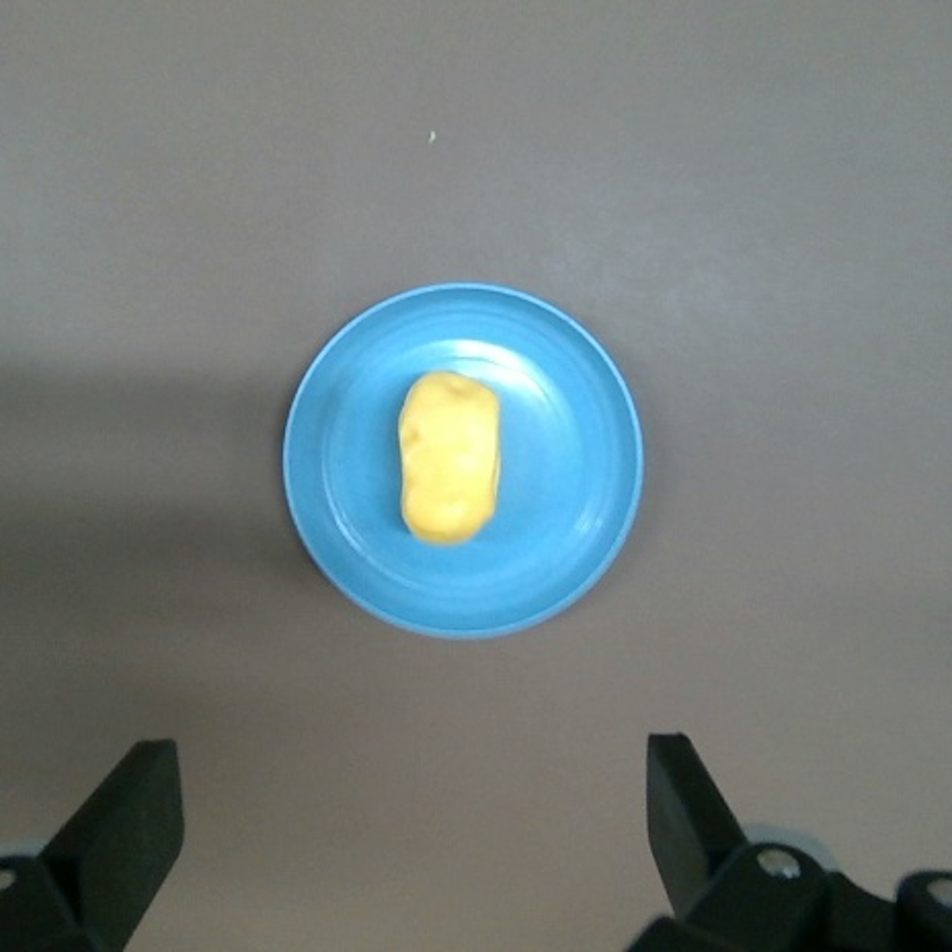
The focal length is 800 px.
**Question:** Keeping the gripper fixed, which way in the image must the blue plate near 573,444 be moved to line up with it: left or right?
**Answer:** left

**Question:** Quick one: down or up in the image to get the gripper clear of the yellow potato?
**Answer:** down

